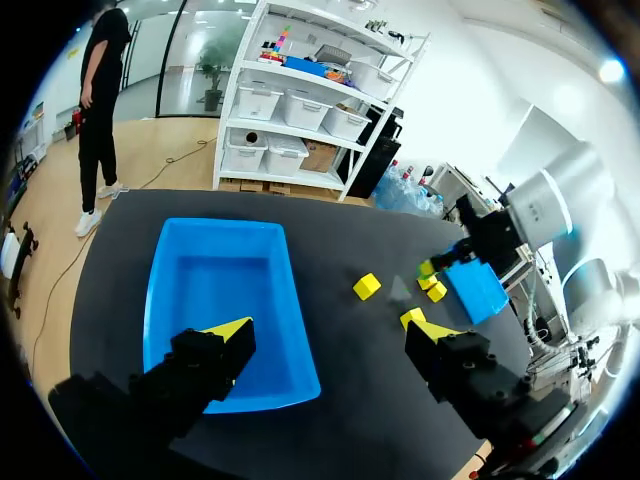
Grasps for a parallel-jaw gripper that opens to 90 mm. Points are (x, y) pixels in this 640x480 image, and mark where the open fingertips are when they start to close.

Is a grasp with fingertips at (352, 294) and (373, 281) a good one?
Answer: Yes

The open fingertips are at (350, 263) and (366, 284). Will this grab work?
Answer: No

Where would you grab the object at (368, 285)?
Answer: [[357, 277], [375, 298]]

